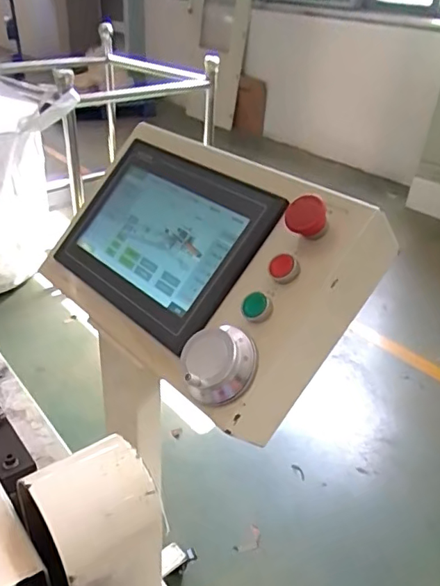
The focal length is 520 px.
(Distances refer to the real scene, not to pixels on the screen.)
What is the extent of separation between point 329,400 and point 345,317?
1435 millimetres

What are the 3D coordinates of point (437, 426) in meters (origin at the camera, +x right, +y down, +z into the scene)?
(0.696, 0.427, 1.631)

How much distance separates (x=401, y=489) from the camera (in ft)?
4.685

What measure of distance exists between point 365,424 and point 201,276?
1415mm

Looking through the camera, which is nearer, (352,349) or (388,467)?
(388,467)

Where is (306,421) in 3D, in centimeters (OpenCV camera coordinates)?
(31.9, 47.2, 186.5)

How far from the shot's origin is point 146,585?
1.602 ft

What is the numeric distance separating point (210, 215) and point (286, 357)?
0.165m

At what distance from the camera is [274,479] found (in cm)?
150.0

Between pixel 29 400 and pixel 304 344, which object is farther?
pixel 29 400

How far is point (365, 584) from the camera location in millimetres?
1155

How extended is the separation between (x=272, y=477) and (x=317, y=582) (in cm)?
38.2

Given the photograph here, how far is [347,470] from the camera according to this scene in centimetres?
147.6

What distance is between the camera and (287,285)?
0.462 m

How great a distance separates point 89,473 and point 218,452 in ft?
3.890

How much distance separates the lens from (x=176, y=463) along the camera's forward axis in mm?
1566

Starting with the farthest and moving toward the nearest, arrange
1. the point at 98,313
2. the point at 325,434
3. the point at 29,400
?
the point at 325,434
the point at 29,400
the point at 98,313

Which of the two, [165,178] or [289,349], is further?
[165,178]

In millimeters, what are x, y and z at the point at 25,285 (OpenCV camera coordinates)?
(-854, -32, 2258)

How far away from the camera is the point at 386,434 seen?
1.610m

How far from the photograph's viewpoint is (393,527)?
131.8 cm

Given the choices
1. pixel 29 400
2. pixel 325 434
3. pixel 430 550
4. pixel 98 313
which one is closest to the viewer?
pixel 98 313

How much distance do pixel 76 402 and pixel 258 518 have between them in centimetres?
77.6
